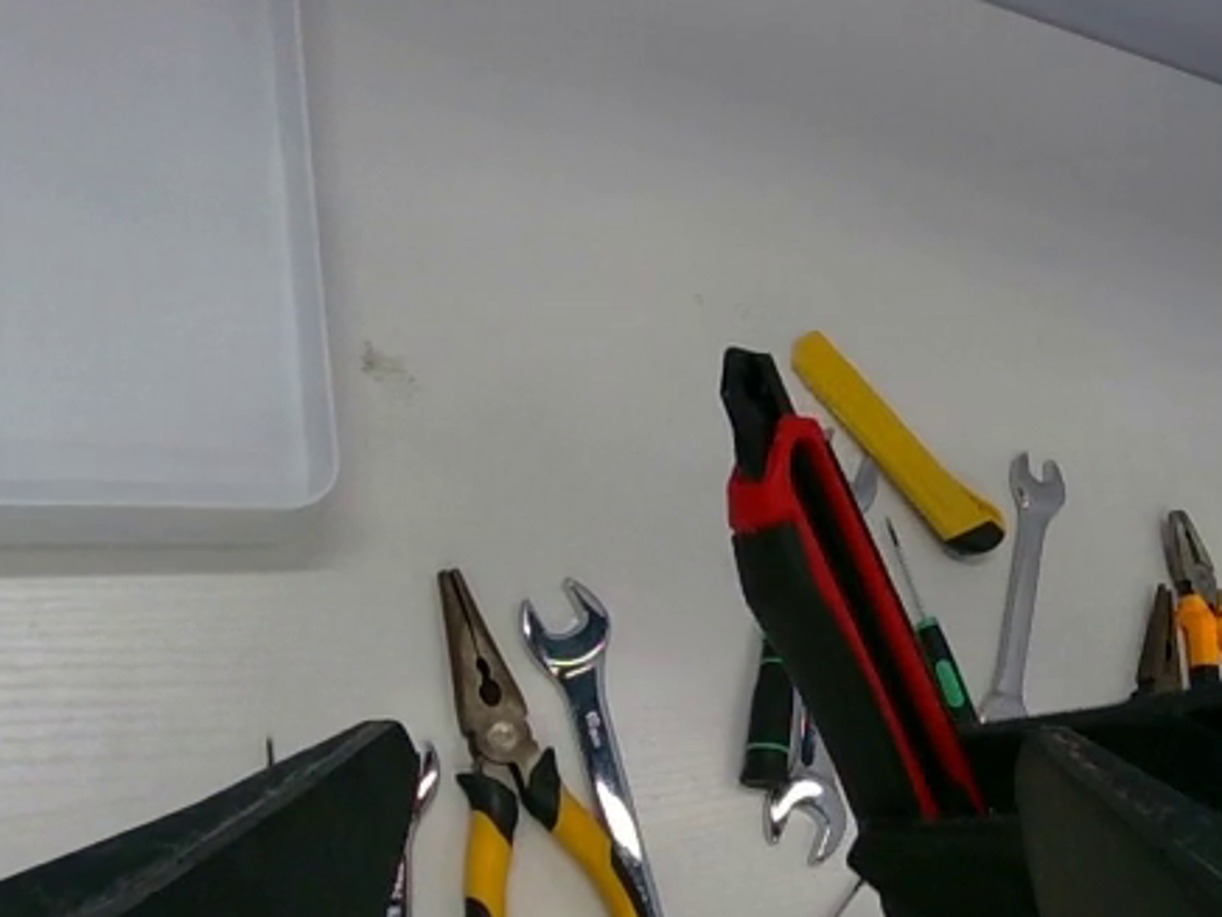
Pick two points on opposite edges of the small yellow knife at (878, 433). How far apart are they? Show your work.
Real size: about 12.4 cm
Edge pixels: (795, 350), (993, 549)
Size in the image = sqrt((993 - 795)^2 + (549 - 350)^2) = 281 px
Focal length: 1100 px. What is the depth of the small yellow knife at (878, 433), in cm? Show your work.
Distance = focal length * real size / size in the image = 1100 * 12.4 / 281 = 48.5 cm
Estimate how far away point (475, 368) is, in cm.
39.9
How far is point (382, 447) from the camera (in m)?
0.38
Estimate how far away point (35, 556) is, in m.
0.31
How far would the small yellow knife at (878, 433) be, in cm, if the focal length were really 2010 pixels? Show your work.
Distance = focal length * real size / size in the image = 2010 * 12.4 / 281 = 88.7 cm
